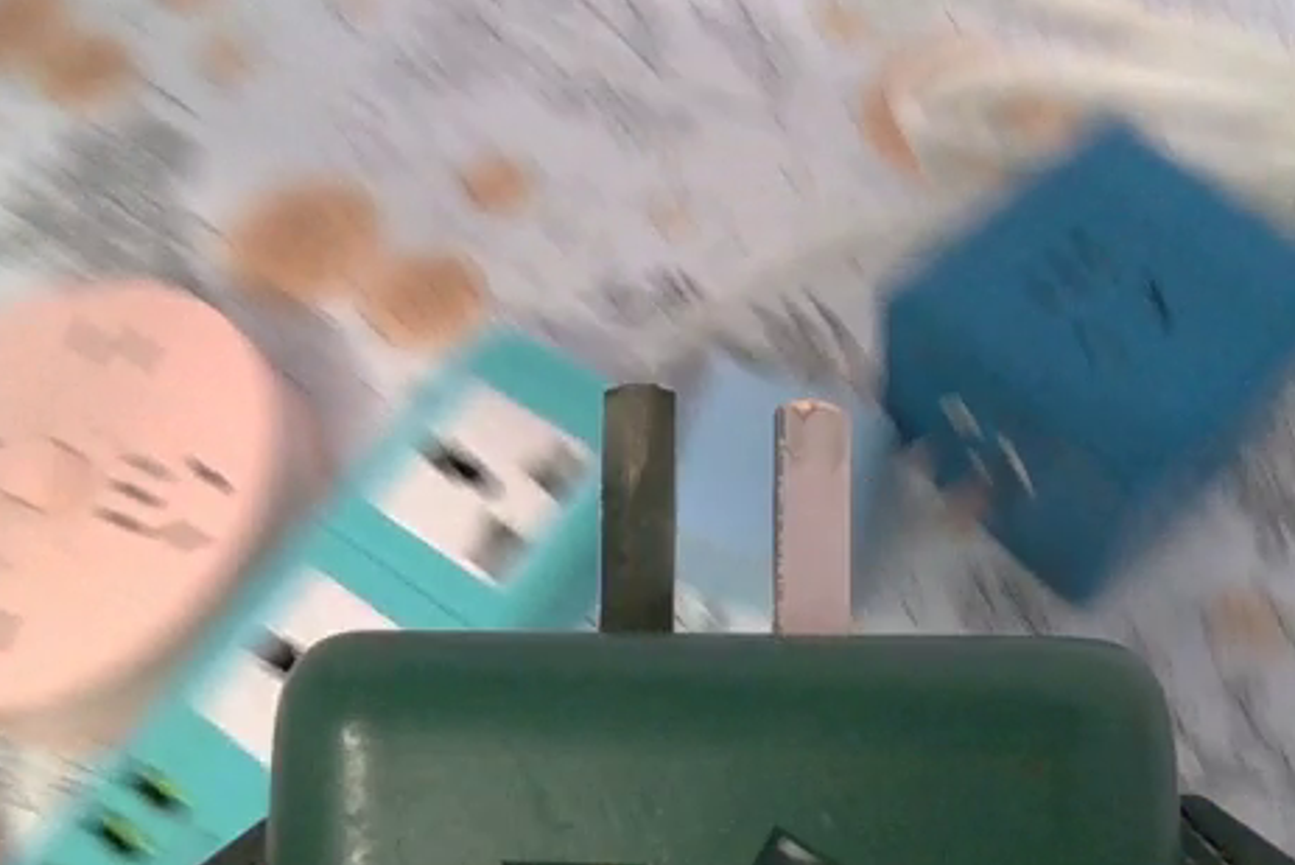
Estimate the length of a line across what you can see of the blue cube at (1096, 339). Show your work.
Physical span ≈ 7.2 cm
Edge pixels: (953, 483), (1234, 202)
Span in pixels = √((1234 − 953)² + (483 − 202)²) = 397 px
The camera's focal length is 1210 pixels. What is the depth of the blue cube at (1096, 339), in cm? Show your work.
Depth = focal length × physical span ÷ span in pixels = 1210 × 7.2 ÷ 397 = 21.9 cm
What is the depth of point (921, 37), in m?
0.319
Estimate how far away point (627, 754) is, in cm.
6.5
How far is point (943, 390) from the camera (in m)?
0.223
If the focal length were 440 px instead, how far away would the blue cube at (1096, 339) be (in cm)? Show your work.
Depth = focal length × physical span ÷ span in pixels = 440 × 7.2 ÷ 397 = 8.0 cm
